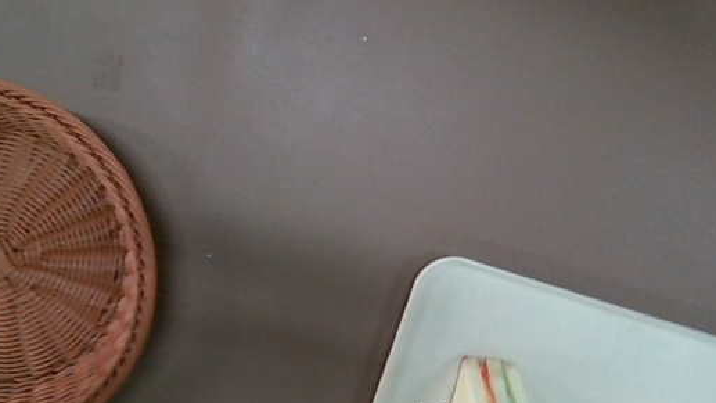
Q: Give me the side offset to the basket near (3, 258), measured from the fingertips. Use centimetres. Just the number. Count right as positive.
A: -23.3
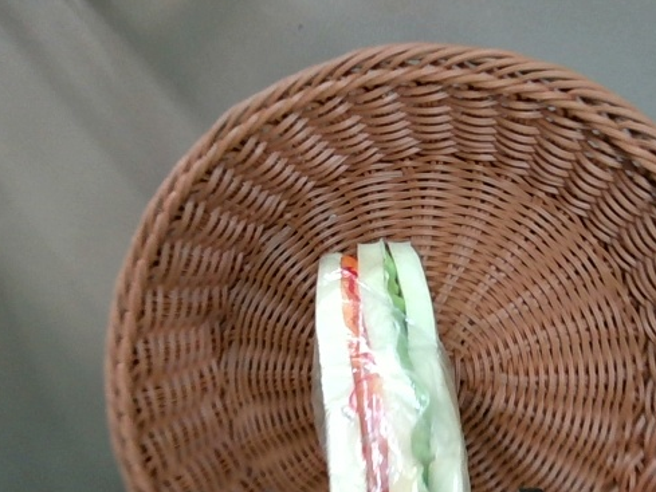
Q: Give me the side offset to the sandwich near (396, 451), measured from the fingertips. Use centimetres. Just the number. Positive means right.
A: 1.2
